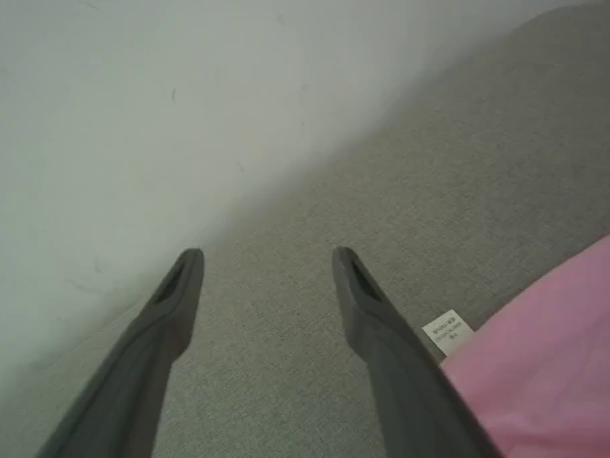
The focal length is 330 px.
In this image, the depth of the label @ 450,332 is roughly 22.8 centimeters.
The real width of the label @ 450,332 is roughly 2.6 centimeters.
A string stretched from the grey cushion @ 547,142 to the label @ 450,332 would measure 21.7 centimeters.
